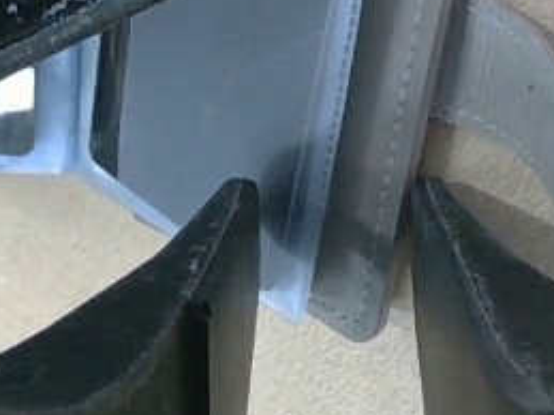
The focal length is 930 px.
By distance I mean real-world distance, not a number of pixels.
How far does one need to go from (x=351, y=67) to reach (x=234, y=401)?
0.05 meters

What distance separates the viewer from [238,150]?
6.28 inches

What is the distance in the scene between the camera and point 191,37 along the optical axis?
0.16 metres

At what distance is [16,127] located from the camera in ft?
0.60

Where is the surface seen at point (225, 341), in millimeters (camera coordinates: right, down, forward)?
(-5, 14, 103)

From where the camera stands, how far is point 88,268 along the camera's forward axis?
0.21m

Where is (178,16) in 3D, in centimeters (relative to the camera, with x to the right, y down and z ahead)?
(-1.6, -3.3, 15.7)

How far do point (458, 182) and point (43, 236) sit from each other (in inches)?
4.23

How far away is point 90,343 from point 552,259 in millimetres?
81

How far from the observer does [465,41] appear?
0.443ft

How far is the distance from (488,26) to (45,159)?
0.10 meters

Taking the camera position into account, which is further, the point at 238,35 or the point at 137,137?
the point at 137,137

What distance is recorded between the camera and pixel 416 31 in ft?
0.44

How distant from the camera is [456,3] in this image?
0.13 metres

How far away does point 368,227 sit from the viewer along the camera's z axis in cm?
15.4

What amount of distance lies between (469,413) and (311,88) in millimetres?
75

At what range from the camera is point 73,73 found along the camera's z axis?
17.8 centimetres

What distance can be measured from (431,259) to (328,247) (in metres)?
0.04

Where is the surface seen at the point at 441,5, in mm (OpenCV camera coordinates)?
(24, -29, 131)
